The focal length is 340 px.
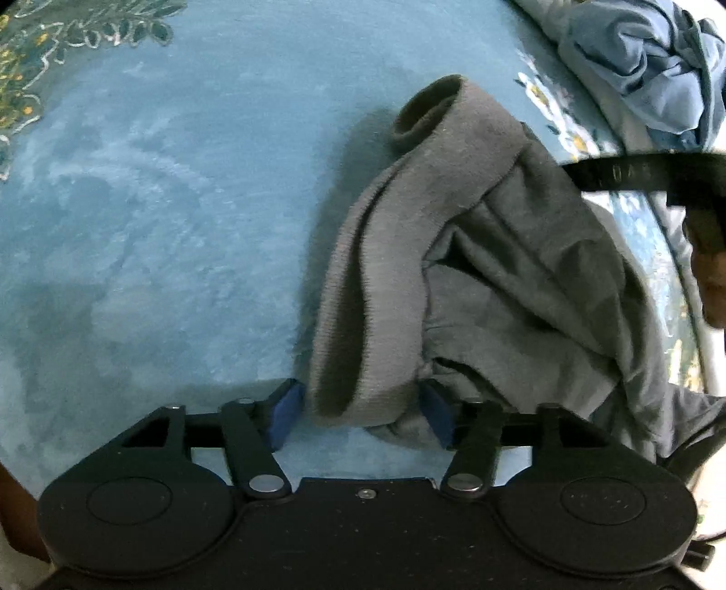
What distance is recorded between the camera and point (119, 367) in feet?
0.409

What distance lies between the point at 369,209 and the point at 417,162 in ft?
0.093

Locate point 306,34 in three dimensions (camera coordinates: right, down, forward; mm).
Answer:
(-40, -171, 163)

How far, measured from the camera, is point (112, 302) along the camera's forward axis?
0.124 metres

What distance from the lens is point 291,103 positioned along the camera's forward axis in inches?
6.31

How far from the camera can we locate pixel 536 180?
141 millimetres

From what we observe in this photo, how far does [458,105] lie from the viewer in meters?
0.121

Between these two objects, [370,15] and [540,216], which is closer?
[540,216]

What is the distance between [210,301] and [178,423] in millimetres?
75

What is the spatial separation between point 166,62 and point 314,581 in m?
0.227

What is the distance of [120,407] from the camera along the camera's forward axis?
124 millimetres

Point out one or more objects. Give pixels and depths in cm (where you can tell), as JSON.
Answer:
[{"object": "teal blanket", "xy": [159, 204], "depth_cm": 13.4}, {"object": "grey garment", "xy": [477, 282], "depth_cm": 16.4}, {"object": "blue garment", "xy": [654, 68]}]

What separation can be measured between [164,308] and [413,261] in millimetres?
115

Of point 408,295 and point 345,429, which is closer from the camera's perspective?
point 408,295

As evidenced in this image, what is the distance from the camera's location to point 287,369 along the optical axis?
158mm

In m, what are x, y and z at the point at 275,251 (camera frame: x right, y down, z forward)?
(-0.045, -0.024, 0.157)

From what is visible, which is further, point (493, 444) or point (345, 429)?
point (345, 429)

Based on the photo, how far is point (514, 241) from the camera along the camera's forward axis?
5.93 inches
